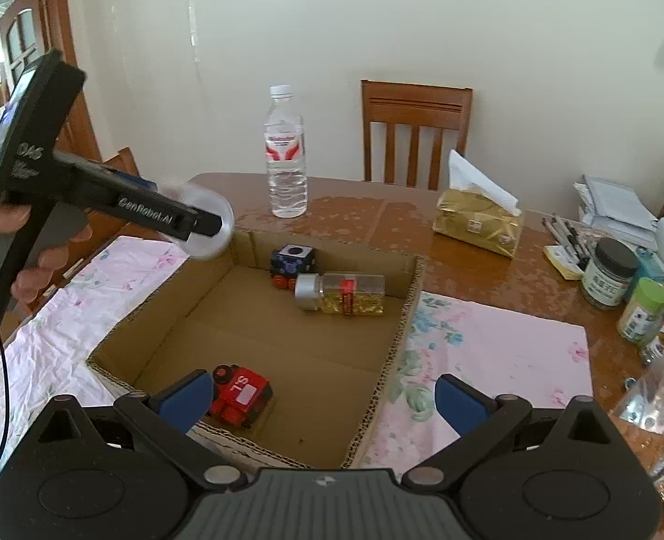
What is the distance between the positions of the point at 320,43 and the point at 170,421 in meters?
1.343

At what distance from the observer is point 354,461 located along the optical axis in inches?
7.61

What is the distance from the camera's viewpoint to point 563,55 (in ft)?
2.664

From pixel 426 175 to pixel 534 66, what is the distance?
1.971ft

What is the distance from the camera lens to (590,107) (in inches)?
34.46

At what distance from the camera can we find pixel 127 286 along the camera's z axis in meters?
0.457

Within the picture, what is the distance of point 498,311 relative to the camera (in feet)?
1.261

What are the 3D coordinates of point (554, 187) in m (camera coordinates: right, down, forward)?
(0.856, -0.331, 1.105)

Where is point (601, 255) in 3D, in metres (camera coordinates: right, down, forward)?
(0.356, -0.027, 0.355)

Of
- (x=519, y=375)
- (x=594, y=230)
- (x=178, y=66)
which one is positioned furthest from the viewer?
(x=178, y=66)

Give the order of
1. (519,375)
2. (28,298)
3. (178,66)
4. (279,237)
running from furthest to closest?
(178,66), (279,237), (519,375), (28,298)

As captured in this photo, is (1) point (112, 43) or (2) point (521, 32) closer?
(2) point (521, 32)

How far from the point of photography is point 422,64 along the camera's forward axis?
1.032 m

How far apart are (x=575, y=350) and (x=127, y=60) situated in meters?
2.057

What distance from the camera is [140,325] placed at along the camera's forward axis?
31.6 centimetres

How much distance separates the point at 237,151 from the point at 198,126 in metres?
0.249

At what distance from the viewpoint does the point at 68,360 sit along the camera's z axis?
343 millimetres

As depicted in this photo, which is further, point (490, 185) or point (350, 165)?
point (350, 165)

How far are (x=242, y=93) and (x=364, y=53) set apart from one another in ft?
1.793

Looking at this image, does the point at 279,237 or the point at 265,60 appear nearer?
the point at 279,237

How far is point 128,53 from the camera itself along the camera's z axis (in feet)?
4.239

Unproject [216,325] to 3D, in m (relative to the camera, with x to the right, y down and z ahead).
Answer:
(-0.131, 0.062, 0.375)

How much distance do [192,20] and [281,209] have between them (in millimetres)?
1256
